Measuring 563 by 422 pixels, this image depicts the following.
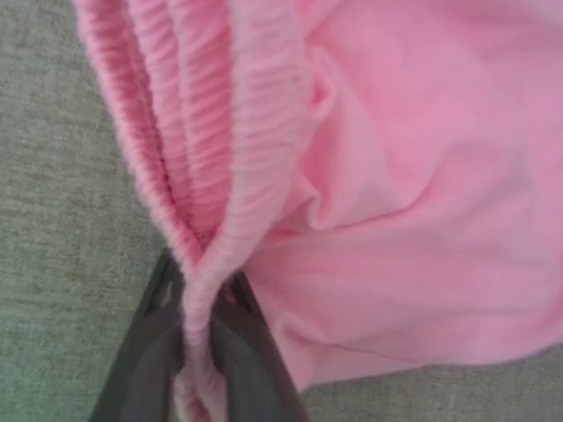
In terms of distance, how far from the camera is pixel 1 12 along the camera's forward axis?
0.08 m

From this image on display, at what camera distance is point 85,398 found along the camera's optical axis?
0.299 ft

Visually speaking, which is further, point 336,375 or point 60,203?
point 336,375

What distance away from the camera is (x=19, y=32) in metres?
0.08

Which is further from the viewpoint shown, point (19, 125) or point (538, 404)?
point (538, 404)

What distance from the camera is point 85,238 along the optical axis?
88 mm

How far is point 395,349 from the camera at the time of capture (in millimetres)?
116

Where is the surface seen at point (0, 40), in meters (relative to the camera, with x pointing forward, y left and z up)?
(0.080, 0.063, 0.038)

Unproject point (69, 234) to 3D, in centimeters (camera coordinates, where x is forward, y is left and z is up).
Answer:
(8.7, 4.8, -0.5)

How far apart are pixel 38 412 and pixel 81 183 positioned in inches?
2.15

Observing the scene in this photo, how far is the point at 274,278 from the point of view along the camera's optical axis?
0.10m

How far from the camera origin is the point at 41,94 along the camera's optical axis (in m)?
0.08

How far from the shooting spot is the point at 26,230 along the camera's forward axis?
83 millimetres

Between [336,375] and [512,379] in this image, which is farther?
[512,379]

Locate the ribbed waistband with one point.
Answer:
(258, 98)

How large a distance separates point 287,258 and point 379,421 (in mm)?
62
